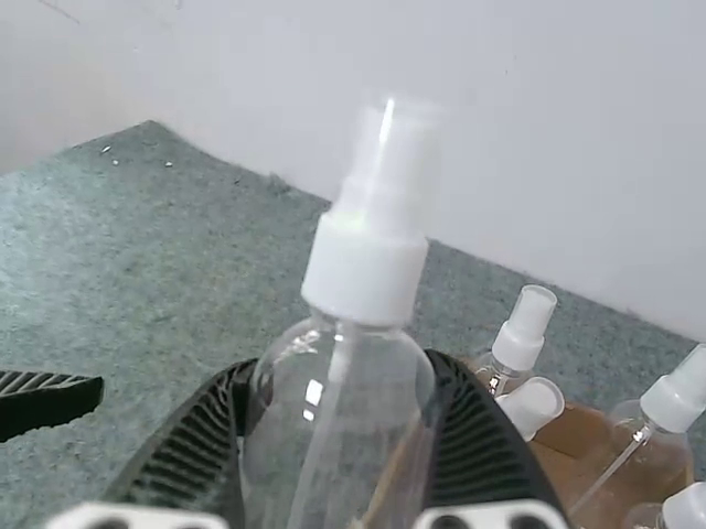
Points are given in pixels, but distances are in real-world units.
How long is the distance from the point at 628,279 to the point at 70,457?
1.822ft

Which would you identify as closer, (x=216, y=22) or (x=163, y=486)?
(x=163, y=486)

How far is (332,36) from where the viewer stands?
1.917ft

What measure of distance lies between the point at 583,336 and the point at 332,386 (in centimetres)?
49.0

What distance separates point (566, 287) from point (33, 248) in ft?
1.971

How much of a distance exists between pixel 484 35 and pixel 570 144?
0.144 meters

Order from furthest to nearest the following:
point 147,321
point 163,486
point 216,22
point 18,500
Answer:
point 216,22 > point 147,321 > point 18,500 > point 163,486

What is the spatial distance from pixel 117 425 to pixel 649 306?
543 mm

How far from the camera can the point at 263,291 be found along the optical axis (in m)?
0.503

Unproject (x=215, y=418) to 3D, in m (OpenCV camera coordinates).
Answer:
(-0.031, 0.032, 0.104)

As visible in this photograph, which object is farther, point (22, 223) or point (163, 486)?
point (22, 223)

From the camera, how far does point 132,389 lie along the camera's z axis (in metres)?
0.405

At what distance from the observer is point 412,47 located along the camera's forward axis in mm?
550

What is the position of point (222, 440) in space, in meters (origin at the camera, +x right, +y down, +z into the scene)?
(-0.028, 0.034, 0.098)

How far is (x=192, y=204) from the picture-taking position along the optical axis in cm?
60.6

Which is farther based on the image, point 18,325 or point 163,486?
point 18,325

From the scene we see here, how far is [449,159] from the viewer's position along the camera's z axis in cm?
58.4

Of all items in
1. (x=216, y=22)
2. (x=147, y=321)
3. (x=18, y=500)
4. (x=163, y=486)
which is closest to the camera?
(x=163, y=486)

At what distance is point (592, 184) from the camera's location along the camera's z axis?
1.733ft

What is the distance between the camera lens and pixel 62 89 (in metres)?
0.857

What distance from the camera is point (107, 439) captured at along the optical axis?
365 mm

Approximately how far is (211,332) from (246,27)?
399 mm

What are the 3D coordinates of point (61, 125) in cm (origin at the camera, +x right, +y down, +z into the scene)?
(-54.7, -25.5, 90.5)
